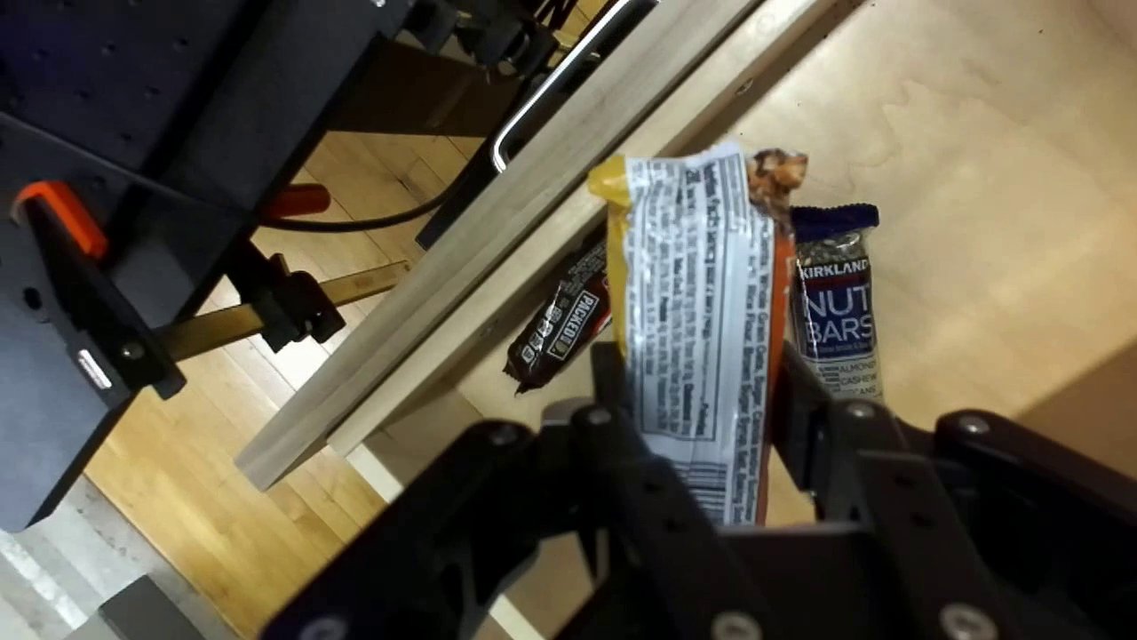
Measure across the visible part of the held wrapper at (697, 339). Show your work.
Physical size ≈ 3.8 cm
Edges: (622, 353), (786, 324)
Apparent size = √((786 - 622)² + (353 - 324)²) = 167 px
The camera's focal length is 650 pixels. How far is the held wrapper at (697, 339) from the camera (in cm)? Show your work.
Depth = focal length · physical size / apparent size = 650 · 3.8 / 167 = 14.8 cm
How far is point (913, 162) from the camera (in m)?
0.29
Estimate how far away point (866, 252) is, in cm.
29.8
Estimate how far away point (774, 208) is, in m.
0.14
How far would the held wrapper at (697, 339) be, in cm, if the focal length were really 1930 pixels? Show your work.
Depth = focal length · physical size / apparent size = 1930 · 3.8 / 167 = 43.9 cm
